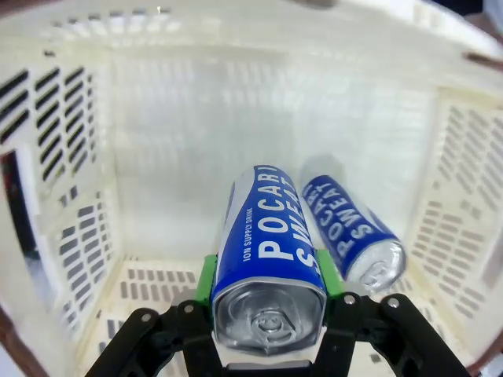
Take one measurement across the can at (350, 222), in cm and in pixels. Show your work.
Physical size ≈ 4.5 cm
Endpoints: (324, 242), (368, 209)
Apparent size = √((368 - 324)² + (242 - 209)²) = 55 px
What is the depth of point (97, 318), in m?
0.22
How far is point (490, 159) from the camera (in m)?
0.20
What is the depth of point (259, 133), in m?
0.28
